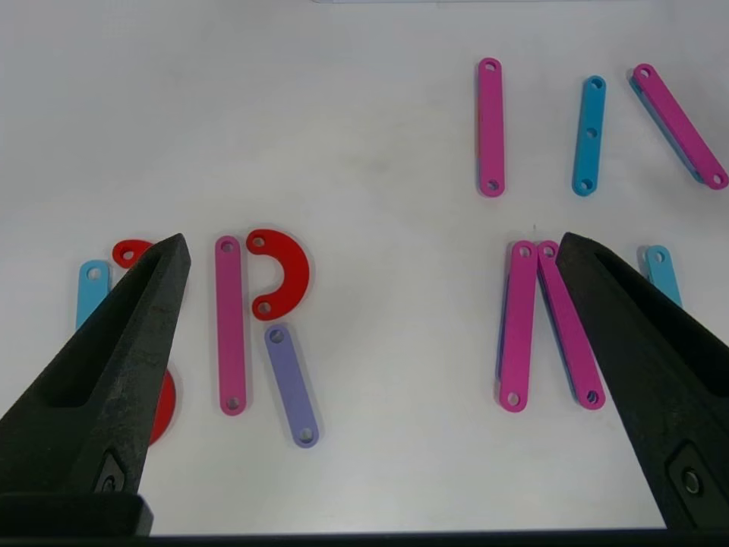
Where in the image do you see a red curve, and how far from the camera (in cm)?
(295, 272), 36.5 cm

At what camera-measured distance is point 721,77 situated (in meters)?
0.48

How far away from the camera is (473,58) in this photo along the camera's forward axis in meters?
0.45

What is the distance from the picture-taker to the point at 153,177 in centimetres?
37.4

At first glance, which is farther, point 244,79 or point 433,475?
point 244,79

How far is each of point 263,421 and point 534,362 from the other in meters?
0.20

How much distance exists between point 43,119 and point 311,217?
22.9 centimetres

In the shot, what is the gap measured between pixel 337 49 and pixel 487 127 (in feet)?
0.49

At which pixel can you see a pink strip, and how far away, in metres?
[230, 326], 0.346 metres

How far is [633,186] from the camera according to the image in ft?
1.41

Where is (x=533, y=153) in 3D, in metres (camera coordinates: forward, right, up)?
(0.426, 0.144, 0.102)

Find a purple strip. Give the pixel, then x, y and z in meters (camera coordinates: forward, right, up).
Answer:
[290, 383], at (0.341, -0.052, -0.077)

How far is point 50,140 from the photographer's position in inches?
14.58

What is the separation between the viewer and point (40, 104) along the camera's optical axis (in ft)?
1.24

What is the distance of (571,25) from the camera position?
47.2 centimetres

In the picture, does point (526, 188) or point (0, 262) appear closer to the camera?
point (0, 262)

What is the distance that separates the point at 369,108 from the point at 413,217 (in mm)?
105

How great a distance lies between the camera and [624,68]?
465 millimetres

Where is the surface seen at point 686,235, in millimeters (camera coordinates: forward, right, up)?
(423, 271, 32)

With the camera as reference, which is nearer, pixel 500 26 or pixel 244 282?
pixel 244 282
